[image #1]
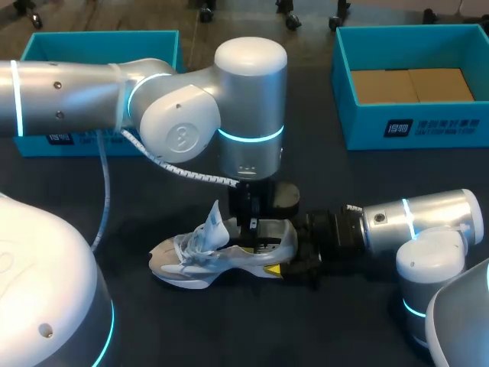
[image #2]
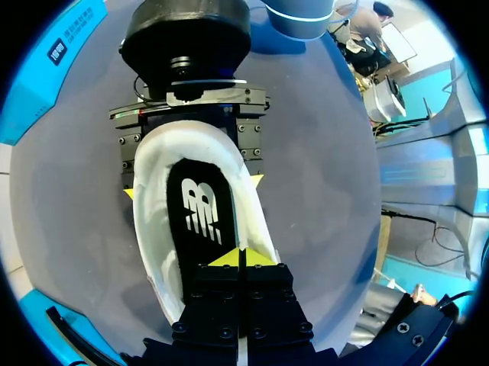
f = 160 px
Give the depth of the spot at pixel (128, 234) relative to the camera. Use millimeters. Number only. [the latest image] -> 150
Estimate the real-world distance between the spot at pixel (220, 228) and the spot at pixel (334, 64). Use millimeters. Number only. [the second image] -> 387
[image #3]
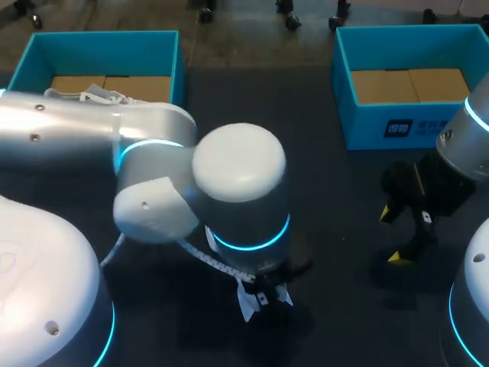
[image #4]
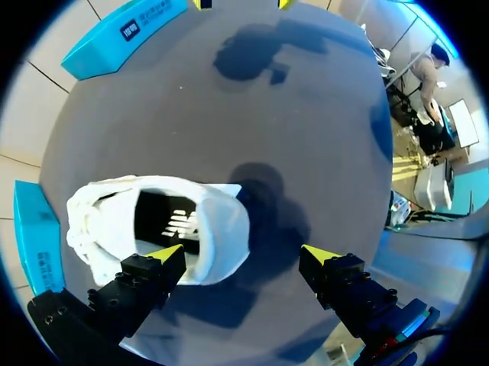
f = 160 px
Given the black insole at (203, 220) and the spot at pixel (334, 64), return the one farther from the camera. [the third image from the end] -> spot at pixel (334, 64)
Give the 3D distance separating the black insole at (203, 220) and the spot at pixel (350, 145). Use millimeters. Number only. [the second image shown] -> 259
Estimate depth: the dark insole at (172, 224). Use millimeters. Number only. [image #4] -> 152
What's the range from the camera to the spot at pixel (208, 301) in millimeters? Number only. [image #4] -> 180
